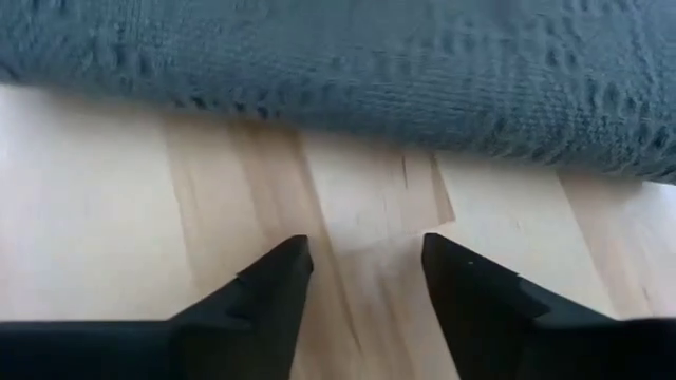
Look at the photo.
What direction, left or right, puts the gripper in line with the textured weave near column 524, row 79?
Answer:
My answer: right.
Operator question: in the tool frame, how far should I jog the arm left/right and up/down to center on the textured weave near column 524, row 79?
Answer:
Move 4.2 cm right and 5.2 cm up.
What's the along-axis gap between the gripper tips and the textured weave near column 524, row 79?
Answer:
It's 0.5 cm.
